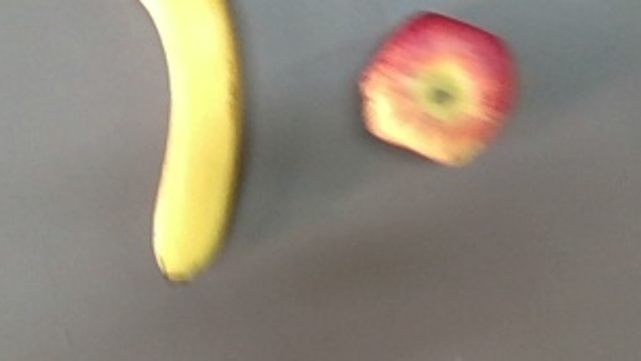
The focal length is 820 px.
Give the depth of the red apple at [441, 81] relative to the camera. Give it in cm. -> 36.1 cm
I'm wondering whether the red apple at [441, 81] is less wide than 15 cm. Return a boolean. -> true
